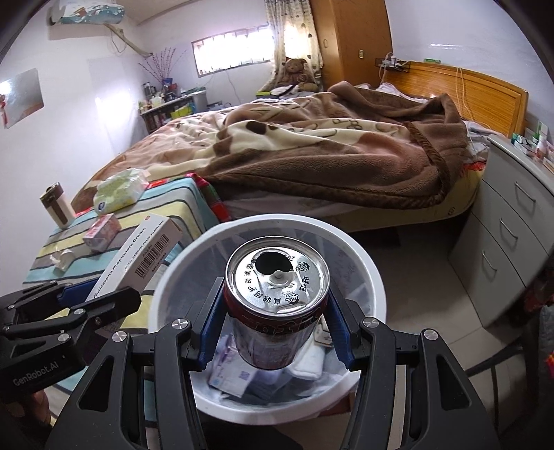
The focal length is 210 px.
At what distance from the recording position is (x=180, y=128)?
1.203m

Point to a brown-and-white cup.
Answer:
[57, 206]

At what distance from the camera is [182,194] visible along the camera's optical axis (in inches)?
15.48

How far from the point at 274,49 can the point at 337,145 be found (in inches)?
85.59

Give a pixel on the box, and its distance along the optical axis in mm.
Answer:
[142, 256], 128 mm

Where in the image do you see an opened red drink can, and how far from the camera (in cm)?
(277, 305), 8.0 cm

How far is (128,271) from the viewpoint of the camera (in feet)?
0.390

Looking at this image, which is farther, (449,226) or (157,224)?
(449,226)

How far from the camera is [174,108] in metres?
2.054

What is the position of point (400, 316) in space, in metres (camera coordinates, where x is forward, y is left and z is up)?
(0.604, -0.451, -0.306)

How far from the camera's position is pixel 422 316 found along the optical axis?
1.898 feet

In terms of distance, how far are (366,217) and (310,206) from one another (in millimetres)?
163

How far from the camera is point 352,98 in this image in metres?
0.795

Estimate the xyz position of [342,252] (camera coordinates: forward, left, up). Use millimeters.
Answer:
(236, -82, -27)

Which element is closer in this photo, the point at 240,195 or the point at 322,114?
the point at 240,195

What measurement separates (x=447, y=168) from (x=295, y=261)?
23.72 inches

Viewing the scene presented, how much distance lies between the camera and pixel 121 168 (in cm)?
73.5

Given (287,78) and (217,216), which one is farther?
(287,78)

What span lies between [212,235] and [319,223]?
0.450 feet

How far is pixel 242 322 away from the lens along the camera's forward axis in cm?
8.6
